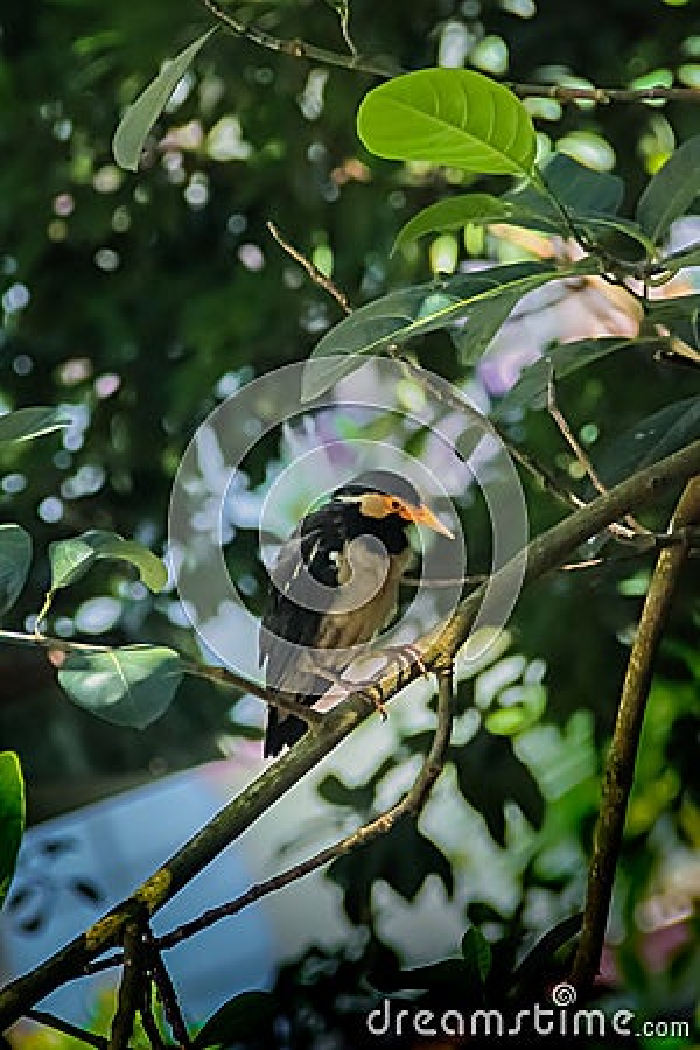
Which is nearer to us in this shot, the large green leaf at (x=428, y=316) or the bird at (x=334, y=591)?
the large green leaf
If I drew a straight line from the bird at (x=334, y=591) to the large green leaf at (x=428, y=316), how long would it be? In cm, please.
47.4 centimeters
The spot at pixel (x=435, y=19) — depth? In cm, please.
263.9 centimeters
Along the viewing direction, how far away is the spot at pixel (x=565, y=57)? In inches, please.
99.8 inches
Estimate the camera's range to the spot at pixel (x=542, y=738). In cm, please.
256.1 centimeters
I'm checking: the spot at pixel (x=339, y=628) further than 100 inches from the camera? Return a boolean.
false
